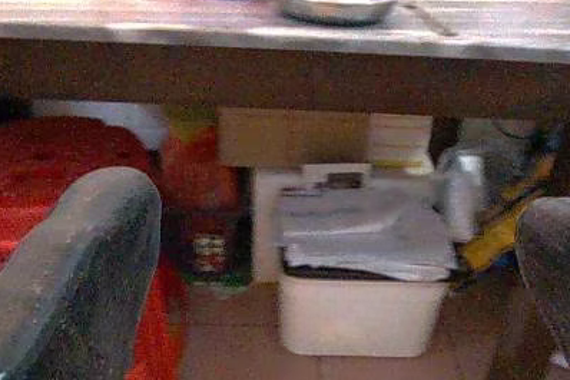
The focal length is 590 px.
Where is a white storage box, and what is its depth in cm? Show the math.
Position in the image: (337, 306)
Opposite edges: (281, 313), (435, 321)
Span in the image = sqrt((435 - 281)^2 + (321 - 313)^2) = 154 px
Real span: about 28.3 cm
Distance from the camera = focal length * real span / span in the image = 590 * 28.3 / 154 = 108.4 cm
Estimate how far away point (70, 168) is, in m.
0.83
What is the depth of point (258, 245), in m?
1.23
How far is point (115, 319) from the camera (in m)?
0.08
